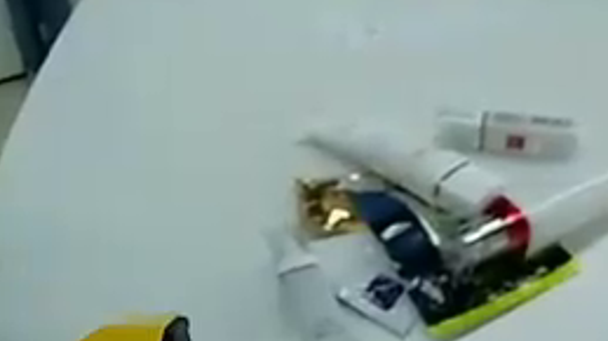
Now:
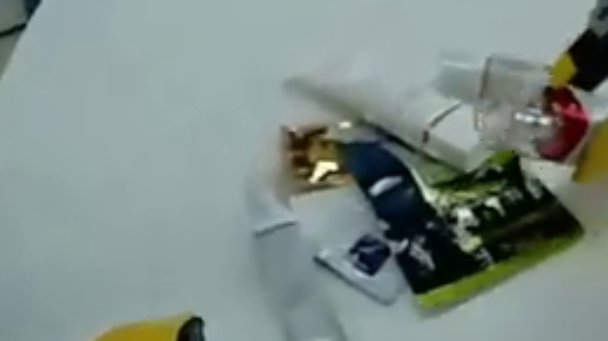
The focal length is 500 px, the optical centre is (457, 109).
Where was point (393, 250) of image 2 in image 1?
[405, 287]
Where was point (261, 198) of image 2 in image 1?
[282, 244]
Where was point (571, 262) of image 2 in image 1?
[573, 291]
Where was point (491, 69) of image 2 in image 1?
[488, 122]
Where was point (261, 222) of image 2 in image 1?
[284, 264]
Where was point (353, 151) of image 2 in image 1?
[363, 200]
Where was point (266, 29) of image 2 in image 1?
[273, 87]
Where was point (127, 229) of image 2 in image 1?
[152, 272]
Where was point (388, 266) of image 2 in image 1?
[402, 302]
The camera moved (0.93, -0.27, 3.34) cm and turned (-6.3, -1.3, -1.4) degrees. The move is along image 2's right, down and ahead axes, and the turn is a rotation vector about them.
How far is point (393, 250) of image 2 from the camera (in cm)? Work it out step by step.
In image 1: (405, 287)
Lens distortion: too large to triangulate
Depth by eye ≈ 28.3 cm
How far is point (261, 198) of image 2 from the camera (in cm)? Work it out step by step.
In image 1: (282, 244)
Lens distortion: too large to triangulate
Depth by eye ≈ 28.3 cm
